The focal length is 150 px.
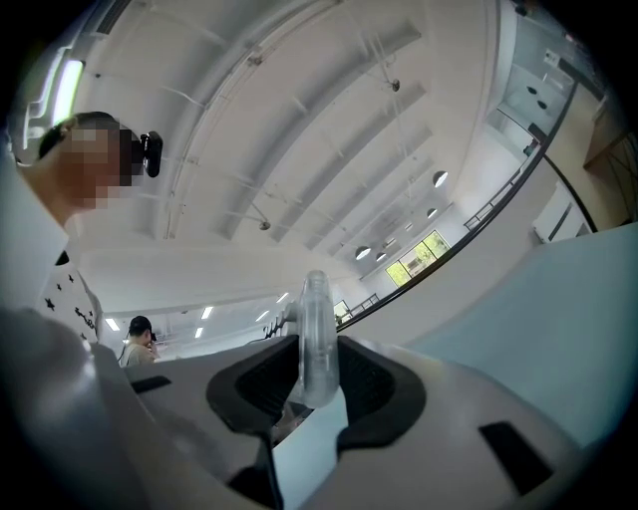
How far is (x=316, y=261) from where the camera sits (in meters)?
4.999

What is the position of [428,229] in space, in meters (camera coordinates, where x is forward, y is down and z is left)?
(5.463, -1.290, -4.618)

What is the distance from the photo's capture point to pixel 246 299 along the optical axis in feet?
8.739

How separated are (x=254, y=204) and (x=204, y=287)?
1.674 meters

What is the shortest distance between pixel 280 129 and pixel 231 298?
9.450 feet

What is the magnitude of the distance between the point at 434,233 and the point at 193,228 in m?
7.811

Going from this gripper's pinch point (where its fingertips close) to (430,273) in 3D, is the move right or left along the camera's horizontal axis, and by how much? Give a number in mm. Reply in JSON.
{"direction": "right", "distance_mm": 535}

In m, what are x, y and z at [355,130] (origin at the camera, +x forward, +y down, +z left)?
(2.473, -2.642, -0.753)

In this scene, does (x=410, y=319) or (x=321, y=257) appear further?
(x=321, y=257)

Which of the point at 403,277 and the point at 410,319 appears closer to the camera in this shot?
the point at 410,319

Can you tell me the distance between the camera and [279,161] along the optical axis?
2.117 metres

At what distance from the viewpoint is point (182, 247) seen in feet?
6.859

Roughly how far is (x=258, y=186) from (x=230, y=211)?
671mm

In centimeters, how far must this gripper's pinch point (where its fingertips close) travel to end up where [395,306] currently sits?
72.8

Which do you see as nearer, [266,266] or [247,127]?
[247,127]

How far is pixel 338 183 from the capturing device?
11.371 ft

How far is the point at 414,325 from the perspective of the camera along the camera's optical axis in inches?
24.70

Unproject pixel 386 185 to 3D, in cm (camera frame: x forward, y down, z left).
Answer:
(415.7, -230.9, -210.0)

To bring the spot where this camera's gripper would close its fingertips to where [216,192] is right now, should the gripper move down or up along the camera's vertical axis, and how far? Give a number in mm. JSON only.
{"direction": "up", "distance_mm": 1162}

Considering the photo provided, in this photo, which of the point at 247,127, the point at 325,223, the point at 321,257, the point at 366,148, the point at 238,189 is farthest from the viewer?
the point at 321,257

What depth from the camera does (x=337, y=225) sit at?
460.4cm

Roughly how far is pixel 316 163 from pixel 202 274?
9.833 feet

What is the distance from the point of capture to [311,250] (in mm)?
5127

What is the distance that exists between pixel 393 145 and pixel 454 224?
4235 millimetres

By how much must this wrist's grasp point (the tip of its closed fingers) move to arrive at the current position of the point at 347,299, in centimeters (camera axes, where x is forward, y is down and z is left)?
(555.3, 146.6, -112.5)

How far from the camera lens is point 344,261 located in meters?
6.628

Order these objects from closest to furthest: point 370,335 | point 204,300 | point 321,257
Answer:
1. point 370,335
2. point 204,300
3. point 321,257
